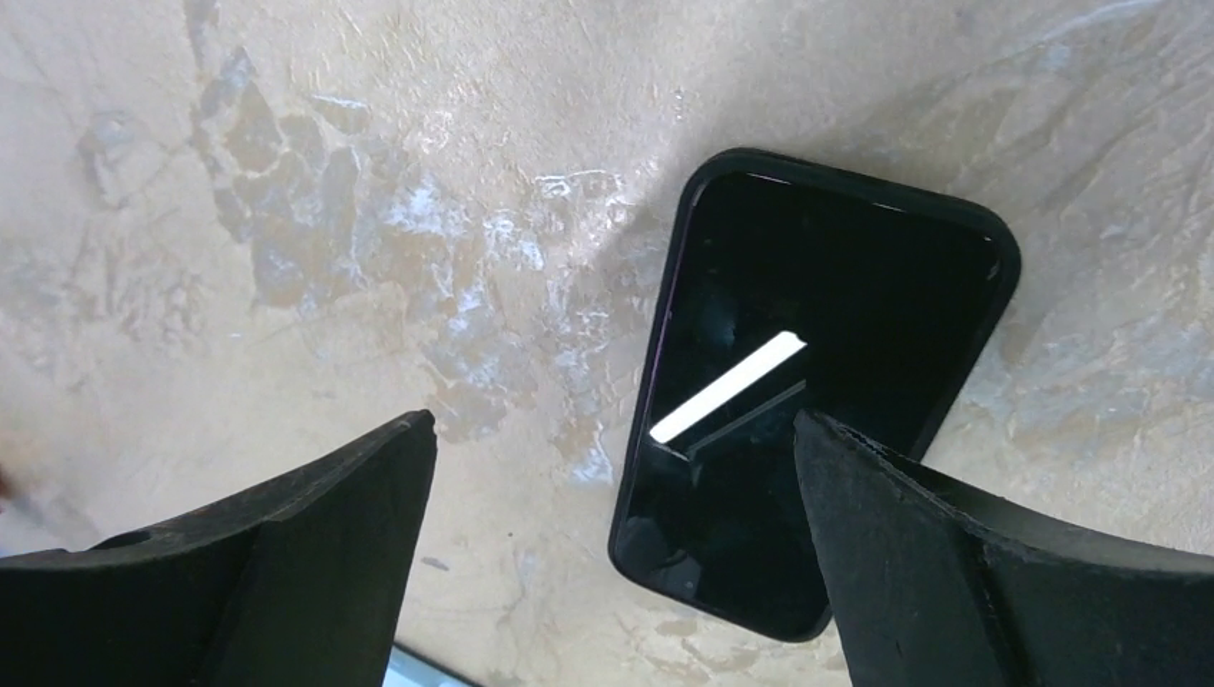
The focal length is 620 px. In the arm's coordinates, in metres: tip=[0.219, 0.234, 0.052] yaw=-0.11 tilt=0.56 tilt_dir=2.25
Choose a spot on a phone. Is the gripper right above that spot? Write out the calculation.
Phone: at (841, 278)
Where the gripper would land: (659, 399)
Offset right in the picture ≈ 0.044 m
Offset up in the picture ≈ 0.041 m
Picture right, in the arm's axes = (cos(yaw), sin(yaw)) = (cos(-0.11), sin(-0.11)) = (0.994, -0.110)
Picture up, in the arm's axes = (-sin(yaw), cos(yaw)) = (0.110, 0.994)
Move = offset right × picture right + offset up × picture up = 0.044 × (0.994, -0.110) + 0.041 × (0.110, 0.994) = (0.048, 0.036) m
New position = tip + move = (0.219, 0.234) + (0.048, 0.036) = (0.267, 0.270) m
Length of the move = √(0.048² + 0.036²) = 0.060 m
Lined up (within 0.02 m)? 0.060 ≥ 0.02, so no
